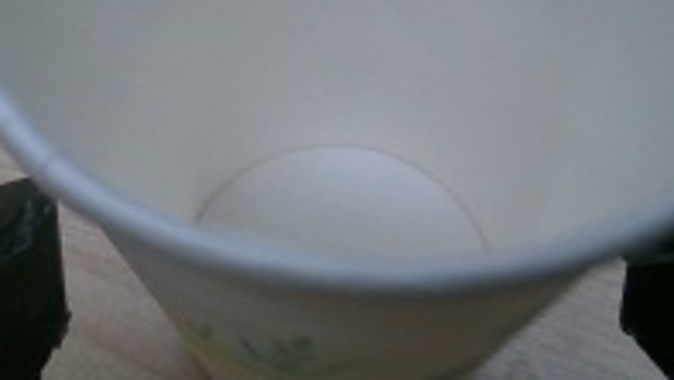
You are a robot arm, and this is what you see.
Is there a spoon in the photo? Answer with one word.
No
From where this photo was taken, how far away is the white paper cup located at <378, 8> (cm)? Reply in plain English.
The white paper cup located at <378, 8> appears at a camera distance of 10 cm.
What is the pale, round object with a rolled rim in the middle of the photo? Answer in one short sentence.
It is a paper cup.
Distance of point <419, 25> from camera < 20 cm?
yes
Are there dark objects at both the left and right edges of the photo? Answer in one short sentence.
Yes, there is a dark object at each side edge.
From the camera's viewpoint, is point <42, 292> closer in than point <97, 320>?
yes
